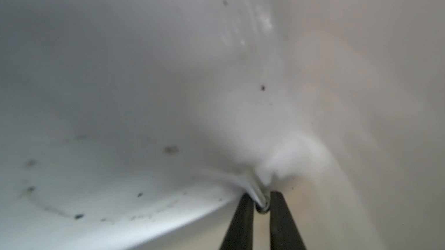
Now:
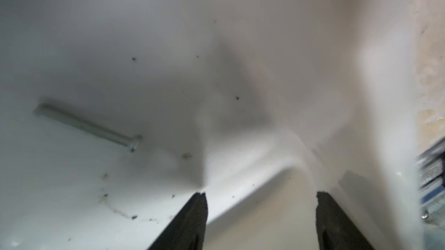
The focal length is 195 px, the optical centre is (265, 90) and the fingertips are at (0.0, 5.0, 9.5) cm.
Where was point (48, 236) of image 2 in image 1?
out of view
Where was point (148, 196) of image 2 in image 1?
[103, 194]
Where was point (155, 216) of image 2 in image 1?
[111, 216]
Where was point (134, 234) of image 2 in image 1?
[77, 236]
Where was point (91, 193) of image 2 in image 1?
[13, 184]
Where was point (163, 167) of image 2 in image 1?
[137, 164]
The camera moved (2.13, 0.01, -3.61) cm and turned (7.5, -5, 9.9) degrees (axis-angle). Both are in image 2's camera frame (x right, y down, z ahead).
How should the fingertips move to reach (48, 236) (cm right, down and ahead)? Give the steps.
Match in image 1: out of view, so can't triangulate
Estimated depth ≈ 9.0 cm
Right of the camera ≈ -10.1 cm
Down from the camera ≈ 6.4 cm
Offset = (right, down, depth) − fingertips = (-10.1, 6.4, 9.0) − (0.0, 5.0, 9.5) = (-10.1, 1.4, -0.5) cm
Would the fingertips close on that exact spot? no
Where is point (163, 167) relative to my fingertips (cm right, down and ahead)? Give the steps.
Match in image 1: (137, 164)
Lens distortion: small
With the camera's turn undone = (137, 164) rotated by (-7.5, 5, -9.9) degrees = (169, 211)
Shift in y = 211 − 167 = 44 px
Pixels from centre = 211 − 90 = 121 px
Depth = (focal length × move down − pixels from centre × move ahead) / shift = (195 × 0.01 − 121 × (-3.61)) / 44 = (1.95 − (-436.81)) / 44 = 438.76 / 44 = 10.0 cm
Right of the camera ≈ -5.2 cm
Down from the camera ≈ 3.7 cm
Offset = (right, down, depth) − fingertips = (-5.2, 3.7, 10.0) − (0.0, 5.0, 9.5) = (-5.2, -1.3, 0.5) cm
Would the fingertips close on that exact spot? no
